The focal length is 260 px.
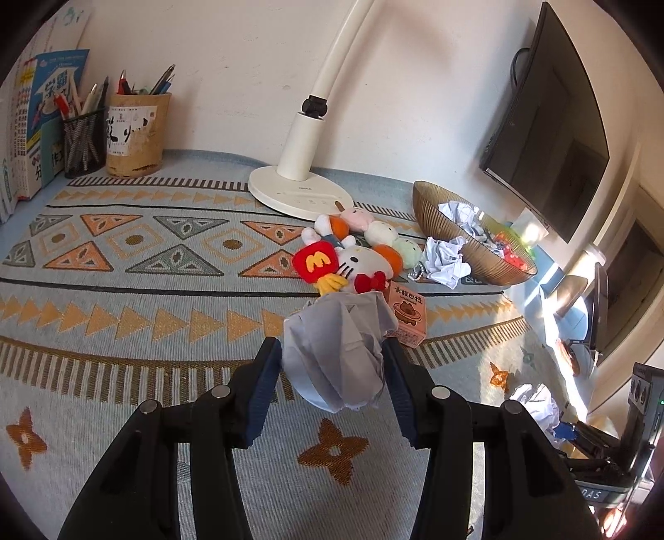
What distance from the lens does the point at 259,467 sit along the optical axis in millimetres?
103

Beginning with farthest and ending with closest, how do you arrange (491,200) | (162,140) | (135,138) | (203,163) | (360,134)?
(491,200)
(360,134)
(203,163)
(162,140)
(135,138)

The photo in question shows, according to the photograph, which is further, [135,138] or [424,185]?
[424,185]

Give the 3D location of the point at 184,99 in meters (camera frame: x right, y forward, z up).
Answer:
(-0.227, 0.280, 0.279)

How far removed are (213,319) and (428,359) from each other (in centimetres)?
17.9

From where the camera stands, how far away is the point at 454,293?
0.311 meters

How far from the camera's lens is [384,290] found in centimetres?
22.2

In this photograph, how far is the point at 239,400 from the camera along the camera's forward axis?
71mm

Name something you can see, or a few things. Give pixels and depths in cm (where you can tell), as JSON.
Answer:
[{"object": "monitor", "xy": [548, 125]}, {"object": "crumpled pale-blue paper ball", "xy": [336, 349], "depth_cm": 9.1}]

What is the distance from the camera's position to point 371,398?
10.2cm

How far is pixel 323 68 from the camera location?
0.263 metres

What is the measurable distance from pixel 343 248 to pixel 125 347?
203 millimetres

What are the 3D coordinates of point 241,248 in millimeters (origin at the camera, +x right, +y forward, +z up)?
(-84, 232, 28)

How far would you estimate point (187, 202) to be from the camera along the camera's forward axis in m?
0.260

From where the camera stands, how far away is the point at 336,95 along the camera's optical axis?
0.355 metres

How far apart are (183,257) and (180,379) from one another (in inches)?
4.45

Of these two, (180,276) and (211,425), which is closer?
(211,425)

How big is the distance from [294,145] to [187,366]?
1.038 feet
